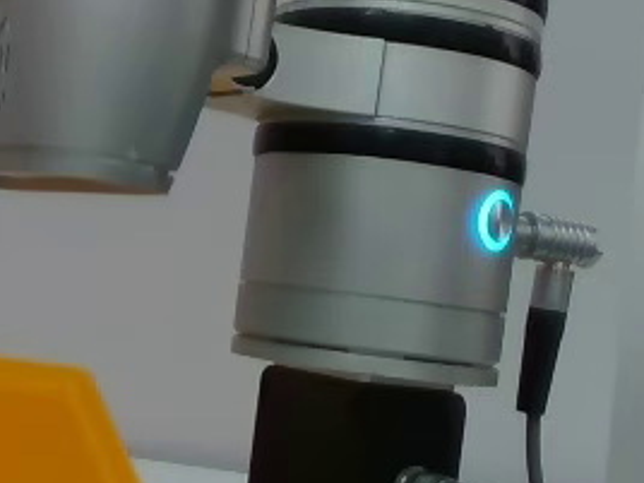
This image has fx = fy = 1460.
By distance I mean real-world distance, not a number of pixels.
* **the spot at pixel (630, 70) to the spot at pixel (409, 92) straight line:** 0.550 m
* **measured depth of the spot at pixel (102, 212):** 0.874 m
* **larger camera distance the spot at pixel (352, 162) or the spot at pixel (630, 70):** the spot at pixel (630, 70)
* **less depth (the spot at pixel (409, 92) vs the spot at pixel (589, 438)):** the spot at pixel (409, 92)
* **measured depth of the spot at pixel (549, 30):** 0.812 m
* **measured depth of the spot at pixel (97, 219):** 0.875 m
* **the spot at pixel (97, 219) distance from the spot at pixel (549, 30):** 0.284 m
